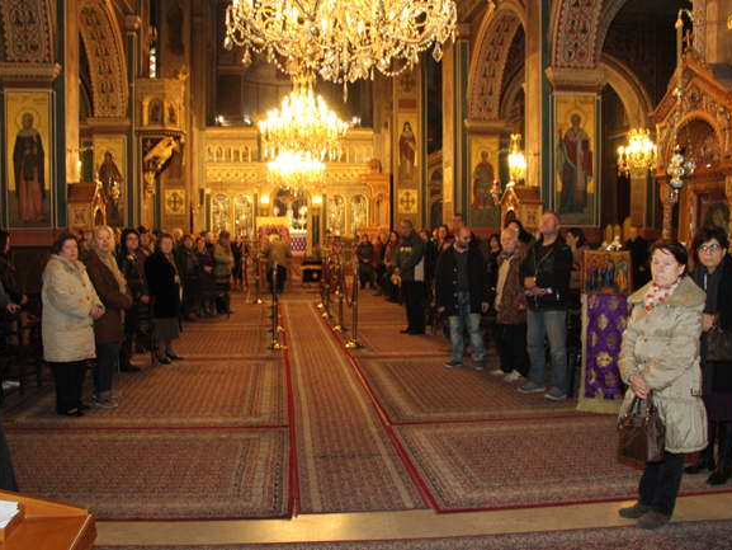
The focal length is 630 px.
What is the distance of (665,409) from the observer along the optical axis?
313cm

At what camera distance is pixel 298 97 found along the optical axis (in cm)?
1435

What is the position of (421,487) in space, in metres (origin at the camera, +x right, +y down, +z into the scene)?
(0.33, 1.26, 3.79)

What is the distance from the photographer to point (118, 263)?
23.2ft

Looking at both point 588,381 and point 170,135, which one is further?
point 170,135

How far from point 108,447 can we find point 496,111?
483 inches

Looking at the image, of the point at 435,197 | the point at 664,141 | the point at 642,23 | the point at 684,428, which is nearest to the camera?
the point at 684,428

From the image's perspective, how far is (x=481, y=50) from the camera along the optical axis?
14.1 meters

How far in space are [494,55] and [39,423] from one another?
40.2ft

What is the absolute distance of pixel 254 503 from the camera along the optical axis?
3534 millimetres

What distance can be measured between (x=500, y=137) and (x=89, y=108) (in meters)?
12.3

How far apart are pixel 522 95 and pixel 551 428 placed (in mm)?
19936

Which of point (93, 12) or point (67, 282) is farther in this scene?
point (93, 12)

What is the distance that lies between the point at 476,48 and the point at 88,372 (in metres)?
11.0

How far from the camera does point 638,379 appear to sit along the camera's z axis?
309cm

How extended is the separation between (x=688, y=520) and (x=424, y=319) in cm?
650

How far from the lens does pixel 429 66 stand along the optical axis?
27827 millimetres

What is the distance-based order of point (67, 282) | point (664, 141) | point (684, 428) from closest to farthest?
point (684, 428)
point (67, 282)
point (664, 141)

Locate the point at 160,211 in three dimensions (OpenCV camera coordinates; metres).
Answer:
(-5.88, -1.81, 17.96)

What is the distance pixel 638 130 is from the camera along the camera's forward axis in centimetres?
1565

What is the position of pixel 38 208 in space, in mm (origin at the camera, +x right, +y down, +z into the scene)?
(-5088, -1026, 9707)

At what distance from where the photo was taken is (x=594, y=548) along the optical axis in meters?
3.08
